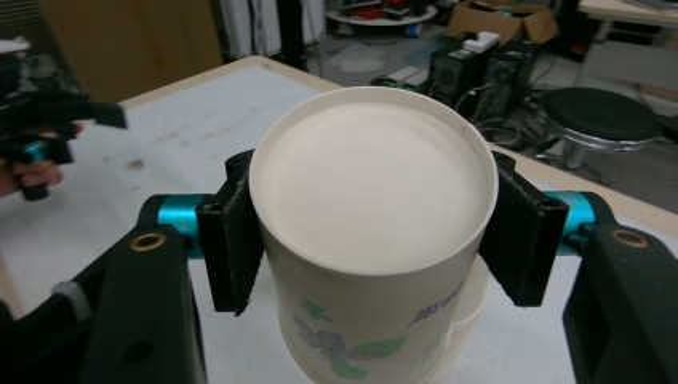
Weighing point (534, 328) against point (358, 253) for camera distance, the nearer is point (358, 253).
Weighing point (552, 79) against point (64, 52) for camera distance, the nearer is point (64, 52).
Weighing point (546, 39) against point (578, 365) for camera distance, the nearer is point (578, 365).
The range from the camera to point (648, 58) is 1.42 m.
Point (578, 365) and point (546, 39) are 2.79 m apart.
